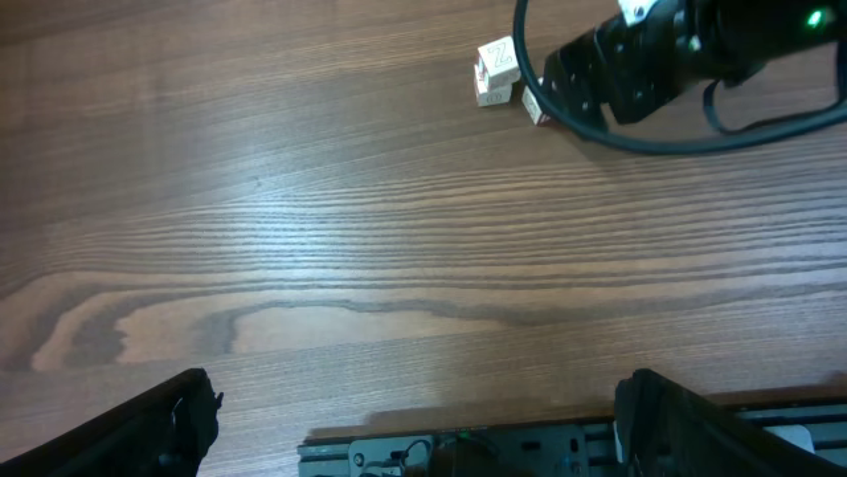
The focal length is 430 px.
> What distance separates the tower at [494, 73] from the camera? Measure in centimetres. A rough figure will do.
36 cm.
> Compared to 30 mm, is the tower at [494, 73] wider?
yes
